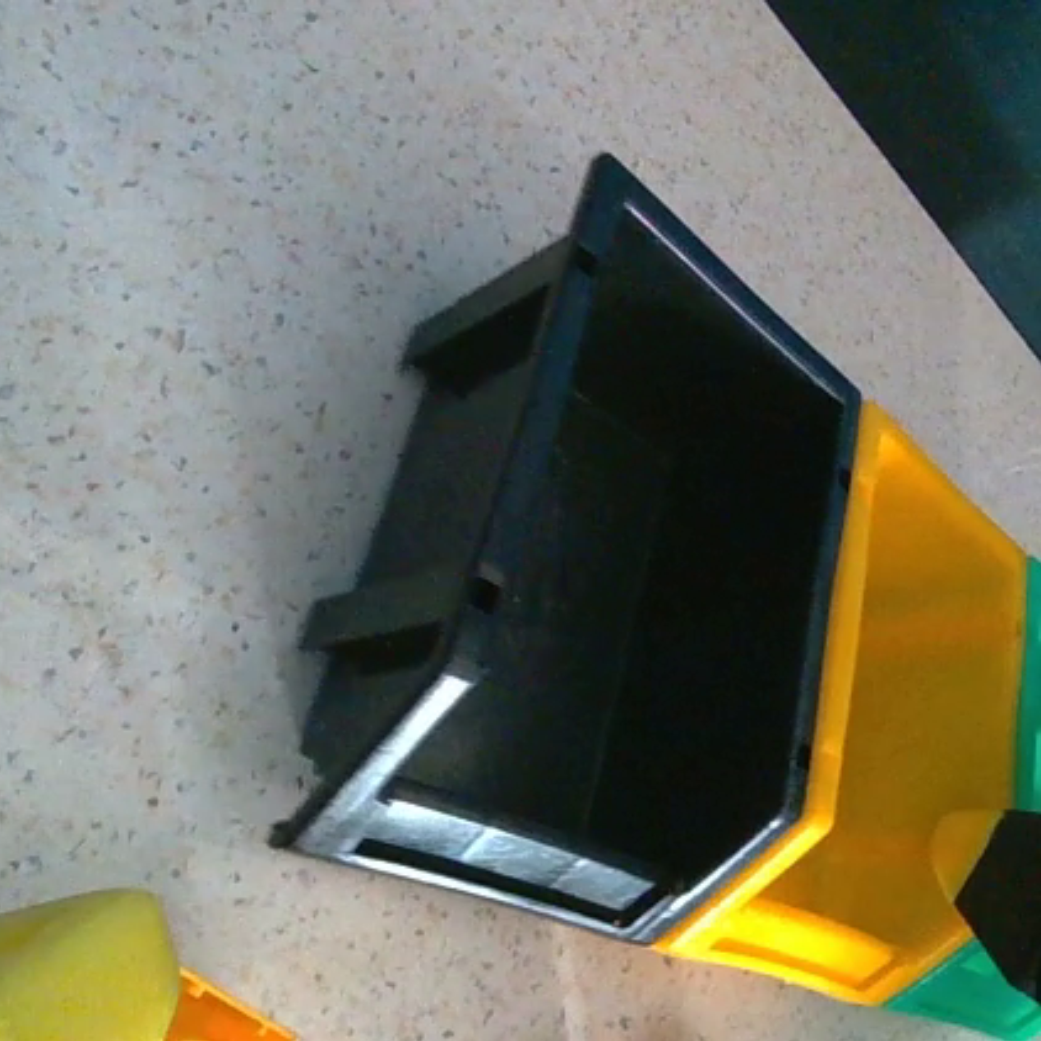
Operator: Confirm or deny: the black bin seen at (x=568, y=696) is wider than 6.4 centimetres.
Robot: Yes.
Operator: How long does the black bin seen at (x=568, y=696) measure from end to end? Use cm. No need to be exact. Leave out the unit.
Robot: 18
Operator: how far is it the yellow bin seen at (x=874, y=901) to the black bin seen at (x=568, y=696)
Use cm. No need to be exact. Leave out the unit.
Robot: 13
